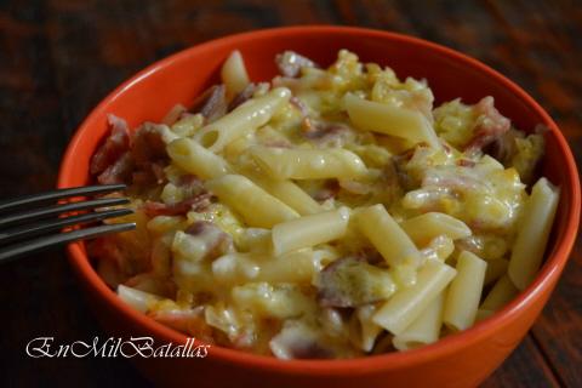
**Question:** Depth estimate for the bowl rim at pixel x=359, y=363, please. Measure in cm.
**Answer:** 29.8cm

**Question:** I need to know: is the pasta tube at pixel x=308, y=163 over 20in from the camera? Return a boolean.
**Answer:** false

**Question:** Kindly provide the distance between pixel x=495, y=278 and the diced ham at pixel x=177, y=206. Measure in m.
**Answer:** 0.099m

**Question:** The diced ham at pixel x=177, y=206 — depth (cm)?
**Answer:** 34.9cm

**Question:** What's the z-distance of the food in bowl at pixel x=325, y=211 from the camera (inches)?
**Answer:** 13.6in

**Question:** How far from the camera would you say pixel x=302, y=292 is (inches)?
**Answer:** 12.9in

